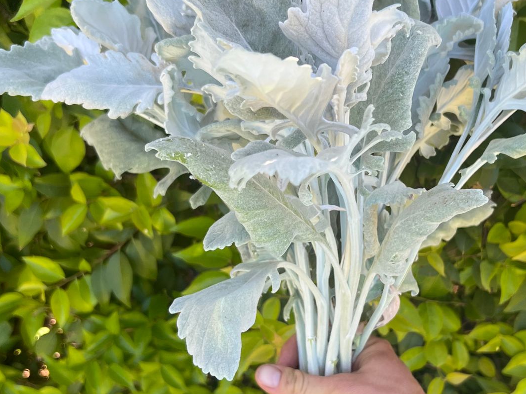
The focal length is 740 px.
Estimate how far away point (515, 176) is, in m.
0.724
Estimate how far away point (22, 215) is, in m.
0.728
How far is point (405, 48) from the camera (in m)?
0.447
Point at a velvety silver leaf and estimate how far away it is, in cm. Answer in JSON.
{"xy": [248, 201], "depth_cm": 43.8}
